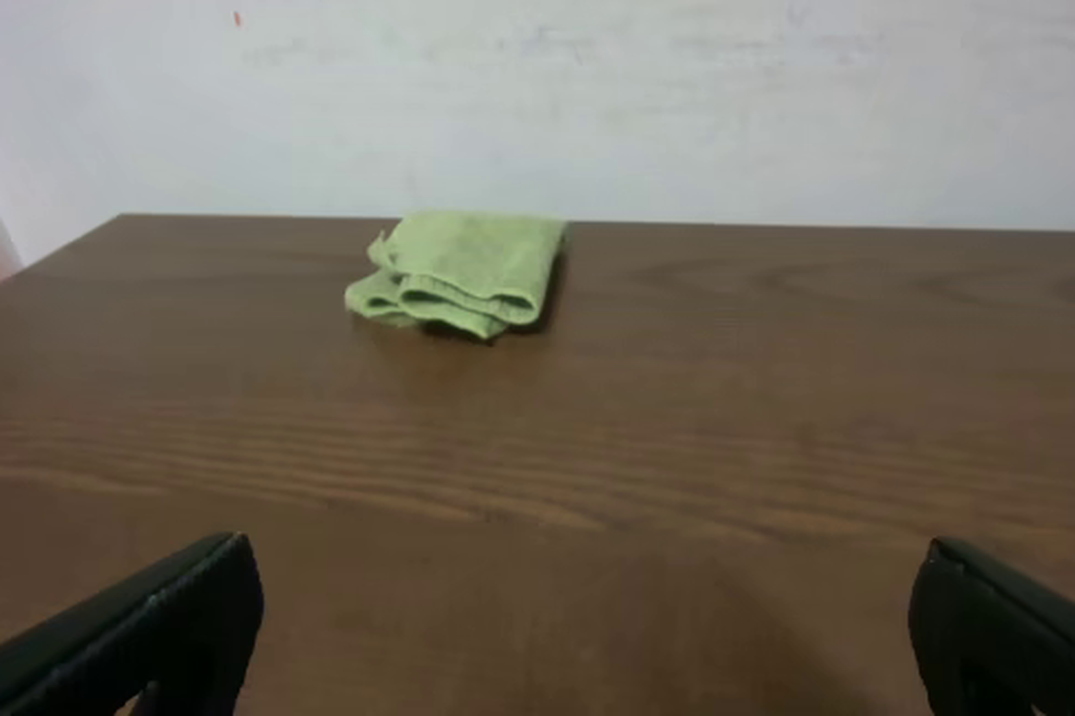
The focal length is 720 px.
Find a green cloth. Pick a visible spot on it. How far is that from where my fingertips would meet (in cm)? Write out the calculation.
Where the fingertips would meet: pixel (572, 574), depth ≈ 9.5 cm
Green cloth: pixel (464, 264), depth ≈ 48.0 cm
Forward = object depth − fingertip depth = 48.0 − 9.5 = 38.5 cm
Right of the fingertips ≈ -7.6 cm
Down from the fingertips ≈ -7.2 cm
Straight-line distance = √(forward² + right² + down²) = √(38.5² + (-7.6)² + (-7.2)²) = 39.9 cm
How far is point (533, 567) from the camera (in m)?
0.31
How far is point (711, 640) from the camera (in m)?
0.27
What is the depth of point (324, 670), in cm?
27.1
